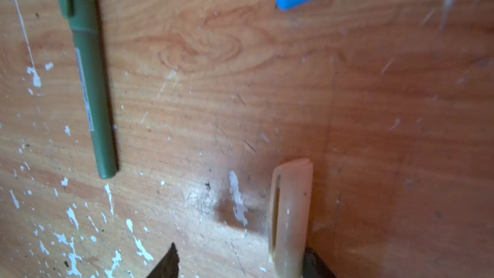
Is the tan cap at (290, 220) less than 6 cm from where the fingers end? Yes
